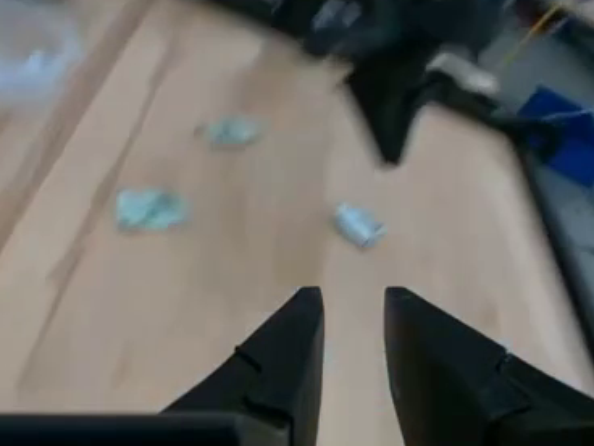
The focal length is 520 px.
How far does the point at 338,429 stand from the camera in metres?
0.36

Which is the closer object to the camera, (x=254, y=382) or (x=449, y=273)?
(x=254, y=382)

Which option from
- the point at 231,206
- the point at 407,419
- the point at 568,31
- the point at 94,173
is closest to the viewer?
the point at 407,419

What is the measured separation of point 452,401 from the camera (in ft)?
0.23

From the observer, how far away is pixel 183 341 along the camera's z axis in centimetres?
35.8

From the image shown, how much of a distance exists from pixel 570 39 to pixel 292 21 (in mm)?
4655

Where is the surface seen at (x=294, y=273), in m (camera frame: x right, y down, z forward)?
(-0.002, 0.043, 0.440)

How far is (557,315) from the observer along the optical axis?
1.818 ft

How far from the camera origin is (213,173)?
1.565 ft

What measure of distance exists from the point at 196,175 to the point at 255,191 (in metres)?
0.06

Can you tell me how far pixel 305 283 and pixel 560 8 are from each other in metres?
2.24

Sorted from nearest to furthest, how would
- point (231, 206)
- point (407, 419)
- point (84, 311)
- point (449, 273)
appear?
point (407, 419), point (84, 311), point (231, 206), point (449, 273)

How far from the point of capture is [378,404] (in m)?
0.39

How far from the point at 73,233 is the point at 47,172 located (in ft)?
0.20

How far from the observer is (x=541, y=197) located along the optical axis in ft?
2.26

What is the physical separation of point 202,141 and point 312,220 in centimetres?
12.9

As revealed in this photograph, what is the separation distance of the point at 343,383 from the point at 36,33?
15.34 inches

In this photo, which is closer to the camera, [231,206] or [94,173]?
[94,173]

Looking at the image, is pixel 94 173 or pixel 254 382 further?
pixel 94 173

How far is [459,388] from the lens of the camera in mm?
67

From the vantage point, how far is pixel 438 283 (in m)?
0.51

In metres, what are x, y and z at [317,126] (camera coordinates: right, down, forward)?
(0.023, -0.110, 0.599)

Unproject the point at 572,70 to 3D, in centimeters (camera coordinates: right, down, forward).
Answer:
(207.8, -115.2, 390.3)
